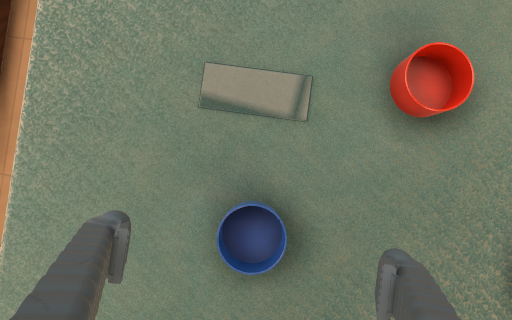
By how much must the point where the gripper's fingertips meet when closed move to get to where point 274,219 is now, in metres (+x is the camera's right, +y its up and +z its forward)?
(0.026, 0.003, 0.176)

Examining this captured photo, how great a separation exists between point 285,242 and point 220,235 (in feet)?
0.26

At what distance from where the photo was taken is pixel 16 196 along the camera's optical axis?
472mm

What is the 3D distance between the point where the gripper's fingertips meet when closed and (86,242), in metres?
0.13

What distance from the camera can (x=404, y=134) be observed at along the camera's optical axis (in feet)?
1.56

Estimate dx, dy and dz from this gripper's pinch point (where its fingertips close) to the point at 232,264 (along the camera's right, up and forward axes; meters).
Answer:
(-0.025, -0.043, 0.137)

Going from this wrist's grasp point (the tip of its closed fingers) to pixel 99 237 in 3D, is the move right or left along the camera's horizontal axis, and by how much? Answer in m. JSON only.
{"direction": "left", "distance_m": 0.092}

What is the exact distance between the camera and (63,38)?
478 millimetres

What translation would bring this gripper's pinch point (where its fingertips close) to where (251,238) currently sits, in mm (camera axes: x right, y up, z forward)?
(-3, -21, 175)

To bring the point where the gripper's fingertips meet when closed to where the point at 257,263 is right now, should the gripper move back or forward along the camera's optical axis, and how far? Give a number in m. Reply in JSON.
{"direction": "forward", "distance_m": 0.169}

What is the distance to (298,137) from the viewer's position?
0.47 m

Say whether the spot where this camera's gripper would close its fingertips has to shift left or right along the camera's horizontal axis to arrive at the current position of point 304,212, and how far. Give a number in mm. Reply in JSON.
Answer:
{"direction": "right", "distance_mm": 64}

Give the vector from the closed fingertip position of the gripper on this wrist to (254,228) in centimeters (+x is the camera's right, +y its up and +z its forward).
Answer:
(0.1, -0.8, 17.5)

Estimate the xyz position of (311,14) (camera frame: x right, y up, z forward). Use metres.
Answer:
(0.071, 0.187, 0.479)

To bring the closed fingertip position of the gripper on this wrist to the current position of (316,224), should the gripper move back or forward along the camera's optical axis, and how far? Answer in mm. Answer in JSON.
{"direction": "forward", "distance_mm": 178}

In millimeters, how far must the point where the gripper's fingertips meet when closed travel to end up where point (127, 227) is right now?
99

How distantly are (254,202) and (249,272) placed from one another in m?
0.08

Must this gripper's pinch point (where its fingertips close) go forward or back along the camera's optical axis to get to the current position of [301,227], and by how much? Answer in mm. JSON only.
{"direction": "forward", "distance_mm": 178}

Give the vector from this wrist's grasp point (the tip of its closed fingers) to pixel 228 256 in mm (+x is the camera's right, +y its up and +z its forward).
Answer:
(-31, -38, 155)

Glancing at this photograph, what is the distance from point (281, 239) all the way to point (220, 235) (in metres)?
0.08
